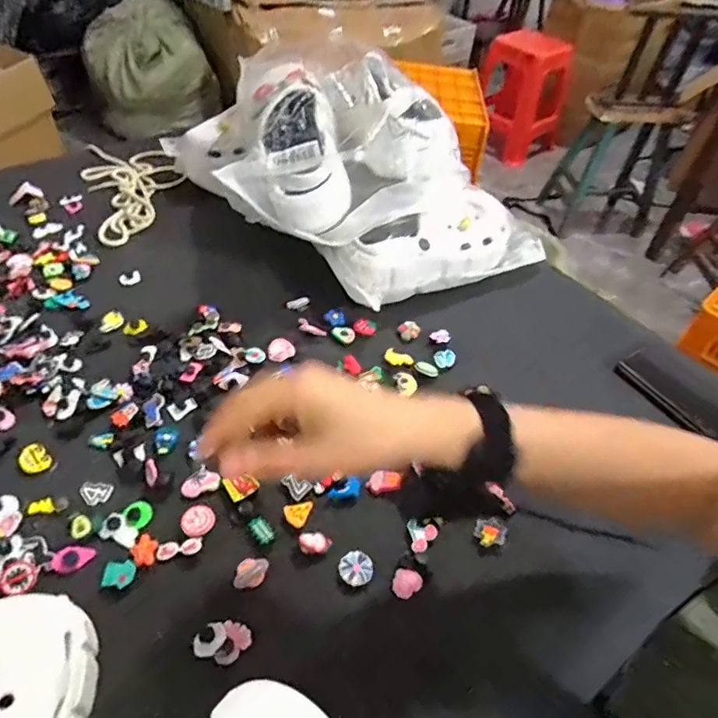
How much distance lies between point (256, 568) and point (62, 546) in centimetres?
15.6

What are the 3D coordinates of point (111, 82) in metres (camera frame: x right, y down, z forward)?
(-1.022, -1.141, 2.136)

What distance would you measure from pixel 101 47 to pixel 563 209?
6.706 feet

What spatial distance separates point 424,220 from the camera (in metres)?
0.612

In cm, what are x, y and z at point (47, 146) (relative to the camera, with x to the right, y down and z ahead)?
(-128.5, -87.4, 213.0)

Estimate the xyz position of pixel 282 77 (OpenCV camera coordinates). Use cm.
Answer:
(-9.2, -33.9, 62.3)

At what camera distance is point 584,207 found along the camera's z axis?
7.236 feet

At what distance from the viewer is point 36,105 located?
2046mm

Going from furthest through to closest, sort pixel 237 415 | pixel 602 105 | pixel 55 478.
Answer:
pixel 602 105 > pixel 55 478 > pixel 237 415

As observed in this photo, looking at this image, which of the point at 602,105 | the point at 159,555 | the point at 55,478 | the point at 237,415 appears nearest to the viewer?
the point at 237,415

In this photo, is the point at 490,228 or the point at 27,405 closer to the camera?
the point at 27,405

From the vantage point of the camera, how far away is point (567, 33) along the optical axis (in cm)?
232.0

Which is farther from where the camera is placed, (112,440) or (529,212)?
(529,212)

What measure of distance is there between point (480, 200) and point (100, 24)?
2.275 meters

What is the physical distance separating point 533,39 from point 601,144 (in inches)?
24.93

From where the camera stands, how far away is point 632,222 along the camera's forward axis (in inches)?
84.35

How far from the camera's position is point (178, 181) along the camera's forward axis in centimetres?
78.7

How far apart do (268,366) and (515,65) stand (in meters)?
2.395

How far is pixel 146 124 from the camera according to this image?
2251 millimetres

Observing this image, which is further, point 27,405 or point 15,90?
point 15,90

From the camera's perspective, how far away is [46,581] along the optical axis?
1.303 ft

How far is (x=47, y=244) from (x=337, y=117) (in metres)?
0.410

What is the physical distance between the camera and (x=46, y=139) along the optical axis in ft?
6.947
